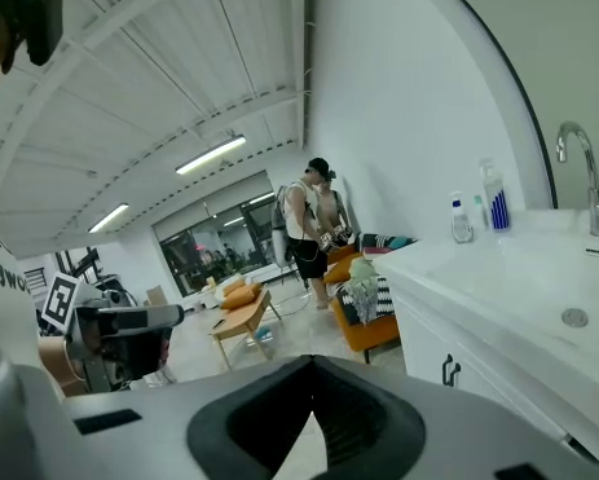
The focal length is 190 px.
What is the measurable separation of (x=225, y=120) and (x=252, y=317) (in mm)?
2494

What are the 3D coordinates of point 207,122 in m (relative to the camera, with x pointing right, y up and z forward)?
(-1.266, 1.621, 2.408)

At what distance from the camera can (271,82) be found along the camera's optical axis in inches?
85.20

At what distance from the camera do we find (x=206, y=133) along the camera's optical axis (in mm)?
2436

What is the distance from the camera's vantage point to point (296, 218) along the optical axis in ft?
5.843

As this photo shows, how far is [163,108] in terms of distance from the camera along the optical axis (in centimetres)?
182.5

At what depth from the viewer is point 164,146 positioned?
8.216 feet

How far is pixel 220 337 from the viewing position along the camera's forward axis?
4.914 feet

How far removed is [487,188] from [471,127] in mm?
248

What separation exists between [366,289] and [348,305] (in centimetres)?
13.6

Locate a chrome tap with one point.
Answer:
(598, 212)

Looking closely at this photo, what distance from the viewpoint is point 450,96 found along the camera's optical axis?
1.735 feet

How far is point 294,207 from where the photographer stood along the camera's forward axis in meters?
1.772

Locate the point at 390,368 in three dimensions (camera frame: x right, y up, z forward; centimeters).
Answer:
(55.4, -79.0, 98.4)
